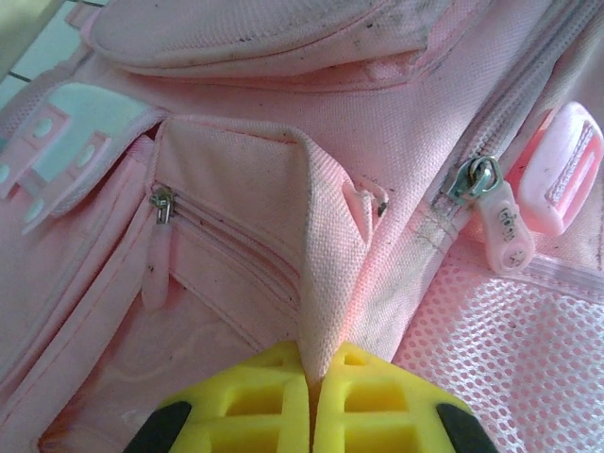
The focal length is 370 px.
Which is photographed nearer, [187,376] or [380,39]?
[380,39]

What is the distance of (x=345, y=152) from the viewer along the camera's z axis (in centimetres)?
10.7

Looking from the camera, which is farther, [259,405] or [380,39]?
[380,39]

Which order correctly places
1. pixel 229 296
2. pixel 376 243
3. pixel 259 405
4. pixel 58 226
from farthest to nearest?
1. pixel 58 226
2. pixel 229 296
3. pixel 376 243
4. pixel 259 405

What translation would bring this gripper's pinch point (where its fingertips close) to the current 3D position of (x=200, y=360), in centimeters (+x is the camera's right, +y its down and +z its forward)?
(-3.6, 1.2, 3.6)

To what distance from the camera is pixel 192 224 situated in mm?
132

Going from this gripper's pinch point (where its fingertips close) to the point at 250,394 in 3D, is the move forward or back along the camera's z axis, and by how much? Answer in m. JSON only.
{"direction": "back", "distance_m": 0.022}

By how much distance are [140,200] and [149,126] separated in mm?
34

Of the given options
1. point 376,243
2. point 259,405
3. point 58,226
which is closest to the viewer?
point 259,405

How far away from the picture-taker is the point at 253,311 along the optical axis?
0.118m

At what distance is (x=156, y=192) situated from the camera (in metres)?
0.140

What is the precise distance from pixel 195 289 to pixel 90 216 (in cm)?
6.5

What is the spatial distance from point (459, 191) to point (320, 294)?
0.050m

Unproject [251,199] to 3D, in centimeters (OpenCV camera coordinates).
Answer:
(-1.5, -0.9, 11.3)

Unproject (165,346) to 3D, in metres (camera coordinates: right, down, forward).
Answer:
(-0.050, 0.044, 0.138)

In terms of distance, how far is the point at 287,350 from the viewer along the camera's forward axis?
0.086 m

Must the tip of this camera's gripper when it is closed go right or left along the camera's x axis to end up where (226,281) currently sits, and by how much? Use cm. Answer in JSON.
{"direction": "left", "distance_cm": 2.6}

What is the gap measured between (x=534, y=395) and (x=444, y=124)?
0.083 meters

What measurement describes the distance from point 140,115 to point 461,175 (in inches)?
5.37

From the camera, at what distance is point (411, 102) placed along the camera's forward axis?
10.2 cm

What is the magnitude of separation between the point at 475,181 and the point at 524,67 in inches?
1.58

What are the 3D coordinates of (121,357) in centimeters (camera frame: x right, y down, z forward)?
(-7.1, 5.1, 14.6)

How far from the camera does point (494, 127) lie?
0.102m

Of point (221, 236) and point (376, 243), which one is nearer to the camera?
point (376, 243)

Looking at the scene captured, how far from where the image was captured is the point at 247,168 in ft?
0.372

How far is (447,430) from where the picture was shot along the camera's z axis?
5.7cm

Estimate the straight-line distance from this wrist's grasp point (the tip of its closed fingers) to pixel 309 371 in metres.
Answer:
0.019
